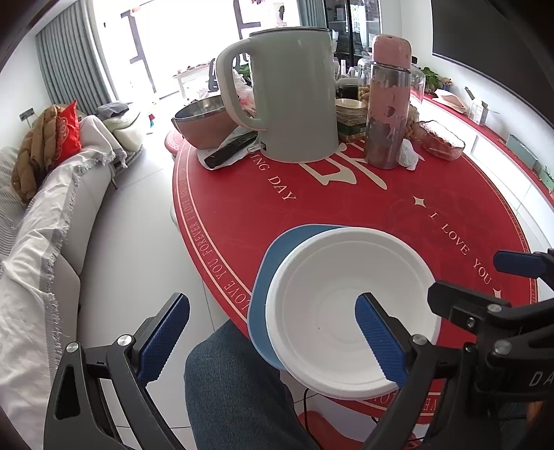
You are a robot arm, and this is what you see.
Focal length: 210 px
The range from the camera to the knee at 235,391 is 16 cm.
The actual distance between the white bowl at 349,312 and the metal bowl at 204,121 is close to 40 cm.
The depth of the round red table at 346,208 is 28 cm.
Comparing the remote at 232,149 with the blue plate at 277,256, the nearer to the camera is the blue plate.
